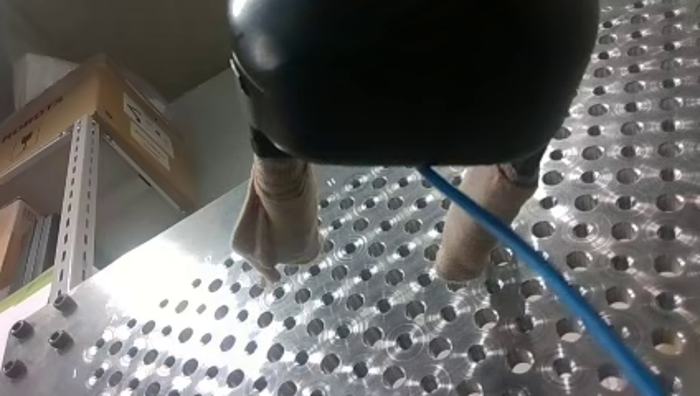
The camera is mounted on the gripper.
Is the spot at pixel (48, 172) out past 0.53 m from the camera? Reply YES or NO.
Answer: YES
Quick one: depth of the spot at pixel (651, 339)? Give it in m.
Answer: It's roughly 0.157 m from the lens.
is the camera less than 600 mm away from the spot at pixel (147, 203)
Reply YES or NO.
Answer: NO
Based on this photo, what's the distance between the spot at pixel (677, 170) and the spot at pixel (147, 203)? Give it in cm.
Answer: Looks like 143.5 cm.
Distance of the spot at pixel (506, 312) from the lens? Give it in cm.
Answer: Somewhere near 18.3 cm.
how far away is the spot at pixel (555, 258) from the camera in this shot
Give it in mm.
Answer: About 189 mm.
